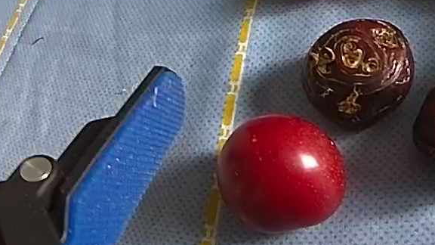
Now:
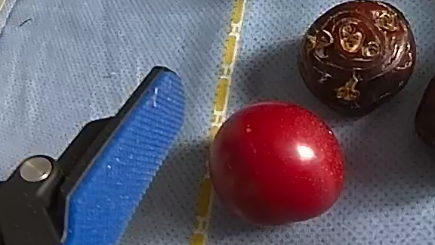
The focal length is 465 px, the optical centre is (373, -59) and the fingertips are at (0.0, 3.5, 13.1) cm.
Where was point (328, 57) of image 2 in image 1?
[331, 73]
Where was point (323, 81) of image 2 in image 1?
[325, 95]
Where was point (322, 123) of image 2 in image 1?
[324, 134]
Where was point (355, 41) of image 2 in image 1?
[355, 58]
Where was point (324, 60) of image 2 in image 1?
[326, 76]
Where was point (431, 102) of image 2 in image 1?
[428, 114]
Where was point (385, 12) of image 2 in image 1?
[384, 30]
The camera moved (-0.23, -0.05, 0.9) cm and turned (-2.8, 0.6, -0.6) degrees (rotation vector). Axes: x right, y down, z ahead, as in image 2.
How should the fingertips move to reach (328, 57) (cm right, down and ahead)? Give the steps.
Match in image 1: (331, 73)
Lens distortion: small
Corrected for the turn = (331, 73) rotated by (2.8, -0.6, 0.6) degrees = (325, 48)
Parallax in y = 48 - 57 = -9 px, too small to triangulate
Depth: about 15.1 cm
Right of the camera = (x - centre x) * depth / focal length = (328 - 373) * 15.1 / 465 = -1.5 cm
Down from the camera = (y - centre y) * depth / focal length = (57 - (-59)) * 15.1 / 465 = 3.8 cm
Offset = (right, down, depth) - fingertips = (-1.5, 3.8, 15.1) - (0.0, 3.5, 13.1) = (-1.5, 0.3, 2.0) cm
Between the fingers? no
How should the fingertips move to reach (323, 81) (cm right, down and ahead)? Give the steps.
Match in image 1: (325, 95)
Lens distortion: too large to triangulate
Depth: about 14.9 cm
Right of the camera: about -1.7 cm
Down from the camera: about 4.6 cm
Offset = (right, down, depth) - fingertips = (-1.7, 4.6, 14.9) - (0.0, 3.5, 13.1) = (-1.7, 1.1, 1.8) cm
Between the fingers? maybe
